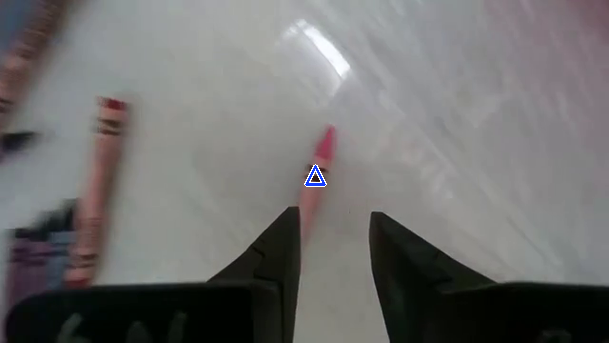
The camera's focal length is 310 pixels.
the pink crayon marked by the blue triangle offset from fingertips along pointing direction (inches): 1
